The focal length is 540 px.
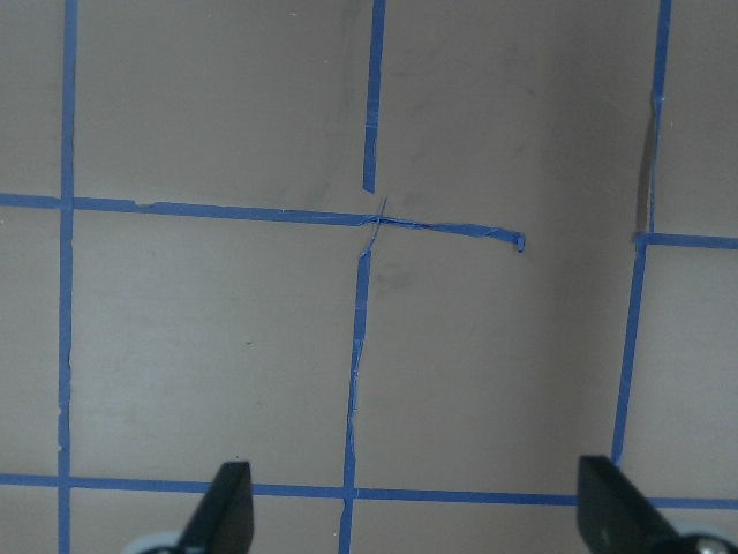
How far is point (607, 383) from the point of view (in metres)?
0.469

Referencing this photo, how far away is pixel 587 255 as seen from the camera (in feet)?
1.495

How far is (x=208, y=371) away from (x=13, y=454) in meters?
0.181

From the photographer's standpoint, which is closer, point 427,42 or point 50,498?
point 427,42

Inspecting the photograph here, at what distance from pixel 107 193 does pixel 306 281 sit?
0.175m

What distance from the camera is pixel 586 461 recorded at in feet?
0.466

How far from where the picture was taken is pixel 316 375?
17.99 inches

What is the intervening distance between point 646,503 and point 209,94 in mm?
413

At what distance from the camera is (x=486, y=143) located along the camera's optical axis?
1.448 feet

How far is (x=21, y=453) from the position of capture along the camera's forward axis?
0.453 meters

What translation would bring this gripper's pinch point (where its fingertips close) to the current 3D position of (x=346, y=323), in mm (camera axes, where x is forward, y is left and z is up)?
(293, 33, 20)

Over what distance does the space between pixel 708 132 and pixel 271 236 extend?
1.234ft

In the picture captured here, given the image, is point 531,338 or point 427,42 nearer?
point 427,42

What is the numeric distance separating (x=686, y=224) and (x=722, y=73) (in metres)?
0.127

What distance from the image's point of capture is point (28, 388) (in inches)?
17.59

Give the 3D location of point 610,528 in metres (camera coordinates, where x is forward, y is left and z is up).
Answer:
(0.125, -0.056, -0.058)

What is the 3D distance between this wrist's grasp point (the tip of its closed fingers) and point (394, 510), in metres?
0.346

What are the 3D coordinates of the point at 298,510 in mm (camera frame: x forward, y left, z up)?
(470, 64, -203)

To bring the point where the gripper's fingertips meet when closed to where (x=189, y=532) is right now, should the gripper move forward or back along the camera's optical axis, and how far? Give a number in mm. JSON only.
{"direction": "back", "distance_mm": 49}

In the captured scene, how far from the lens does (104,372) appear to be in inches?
17.66

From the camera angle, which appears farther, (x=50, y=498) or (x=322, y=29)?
(x=50, y=498)

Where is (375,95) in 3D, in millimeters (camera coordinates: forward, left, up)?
(433, -4, 149)

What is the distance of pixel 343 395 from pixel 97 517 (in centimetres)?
23.9

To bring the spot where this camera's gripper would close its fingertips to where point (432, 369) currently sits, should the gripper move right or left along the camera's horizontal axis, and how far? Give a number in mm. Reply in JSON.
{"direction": "right", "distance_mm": 41}

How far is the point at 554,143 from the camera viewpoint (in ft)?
1.455
